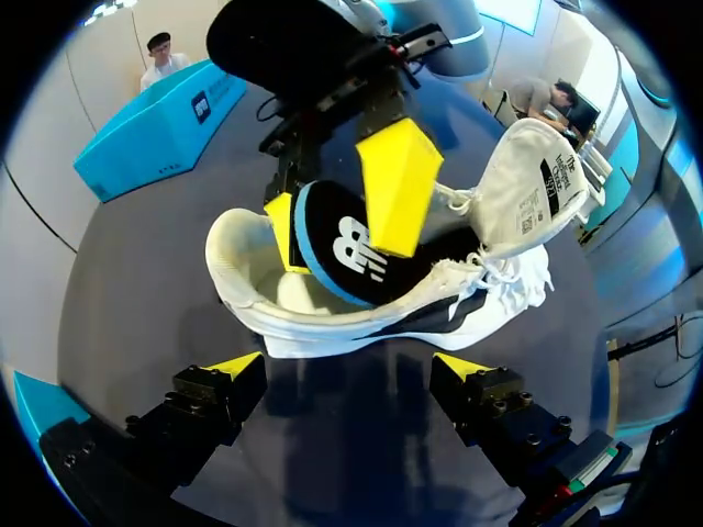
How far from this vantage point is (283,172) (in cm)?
12.8

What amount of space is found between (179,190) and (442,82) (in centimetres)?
76.6

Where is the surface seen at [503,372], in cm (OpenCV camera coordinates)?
(5.8, 3.9, 6.7)

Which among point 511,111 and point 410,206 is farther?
point 511,111

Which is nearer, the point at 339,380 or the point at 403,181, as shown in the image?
the point at 403,181

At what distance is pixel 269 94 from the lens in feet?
1.364

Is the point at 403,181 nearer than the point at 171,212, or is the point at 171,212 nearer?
the point at 403,181

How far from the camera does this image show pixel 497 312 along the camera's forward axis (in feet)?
0.511

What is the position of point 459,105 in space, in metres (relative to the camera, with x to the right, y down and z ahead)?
(0.274, -0.405, 0.423)

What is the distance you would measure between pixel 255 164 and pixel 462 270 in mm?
304

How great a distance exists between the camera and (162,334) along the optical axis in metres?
0.180

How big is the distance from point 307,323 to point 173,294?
19.3cm

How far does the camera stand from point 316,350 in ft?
0.563

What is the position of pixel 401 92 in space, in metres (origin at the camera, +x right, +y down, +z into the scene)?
(0.023, -0.077, 0.078)

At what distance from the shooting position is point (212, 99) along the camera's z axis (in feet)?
0.980

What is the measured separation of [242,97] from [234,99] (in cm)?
5.1

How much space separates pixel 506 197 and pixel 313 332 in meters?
0.129

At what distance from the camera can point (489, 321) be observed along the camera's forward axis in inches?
6.25

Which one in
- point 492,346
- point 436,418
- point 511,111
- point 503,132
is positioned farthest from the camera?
point 511,111

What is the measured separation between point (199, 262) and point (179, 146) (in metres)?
0.207

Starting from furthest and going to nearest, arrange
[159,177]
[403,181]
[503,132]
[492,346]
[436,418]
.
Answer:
[503,132] > [159,177] > [492,346] > [436,418] > [403,181]

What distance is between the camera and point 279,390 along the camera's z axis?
0.553ft

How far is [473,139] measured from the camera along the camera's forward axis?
0.343 metres
